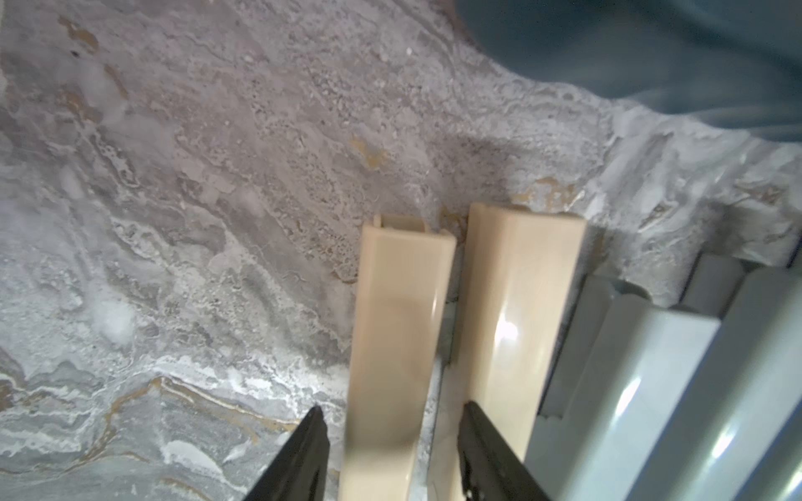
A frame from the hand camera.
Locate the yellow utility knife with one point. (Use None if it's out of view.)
None

